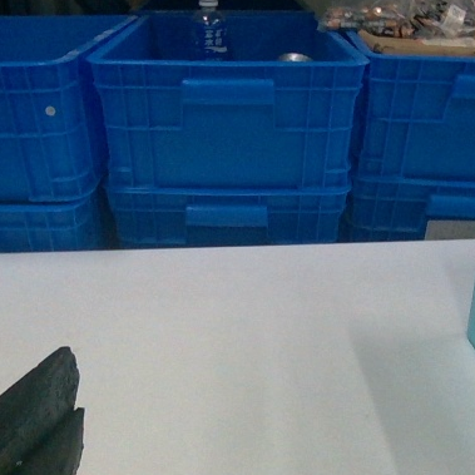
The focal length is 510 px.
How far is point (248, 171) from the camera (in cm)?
62.4
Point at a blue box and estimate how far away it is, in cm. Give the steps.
Location: (253, 120)
Opposite edges: (103, 100), (354, 100)
Size in the image = 354 - 103 = 251 px
True size: about 28.7 cm
Depth = focal length * true size / size in the image = 510 * 28.7 / 251 = 58.3 cm
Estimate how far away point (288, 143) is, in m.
0.61
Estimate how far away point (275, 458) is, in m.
0.36
